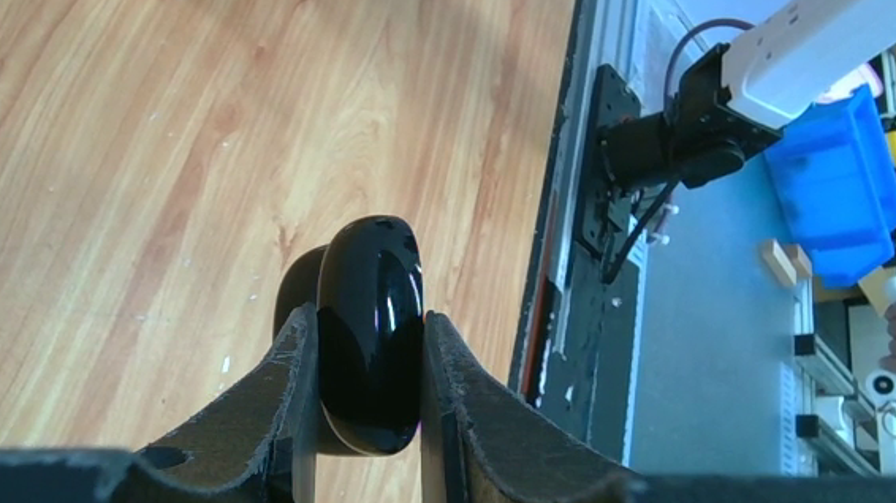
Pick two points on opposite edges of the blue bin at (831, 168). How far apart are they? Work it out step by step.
Physical size ≈ 15.7 cm
Opposite edges: (784, 210), (895, 174)
Apparent size = √((895 − 784)² + (210 − 174)²) = 117 px
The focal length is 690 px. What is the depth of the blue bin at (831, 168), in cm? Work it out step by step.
Distance from the camera = focal length × physical size / apparent size = 690 × 15.7 / 117 = 92.6 cm
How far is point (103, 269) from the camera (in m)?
0.310
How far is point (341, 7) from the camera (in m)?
0.442
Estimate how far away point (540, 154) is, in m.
0.569
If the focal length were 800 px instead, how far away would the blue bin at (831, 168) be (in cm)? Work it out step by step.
Distance from the camera = focal length × physical size / apparent size = 800 × 15.7 / 117 = 107.4 cm
